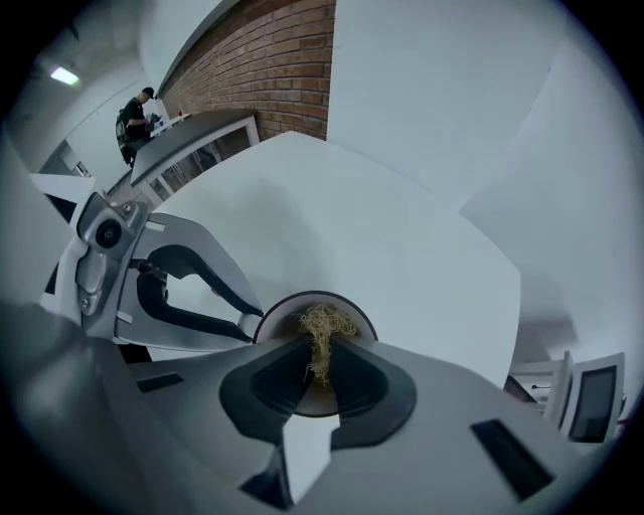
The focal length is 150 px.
the depth at the surface at (x=252, y=283)? Answer in centimeters. Digits only.
=> 19.5
The surface at (x=441, y=193) closer than the surface at (x=286, y=237)?
=> Nope
Not the pixel distance, the real one: how far is the surface at (x=441, y=193) from the surface at (x=252, y=283)? Answer in centimeters. Digits only.
=> 41.5
What is the distance between the camera and the surface at (x=457, y=182)? Answer in centimeters. Digits only.
=> 23.7
Between the surface at (x=286, y=237) and the surface at (x=189, y=218), how far is it? Answer in centimeters. Digits only.
=> 21.8
If you measured from the camera, how much farther would the surface at (x=264, y=185) be than the surface at (x=328, y=224)? Answer in centimeters. Digits only.
=> 4.4
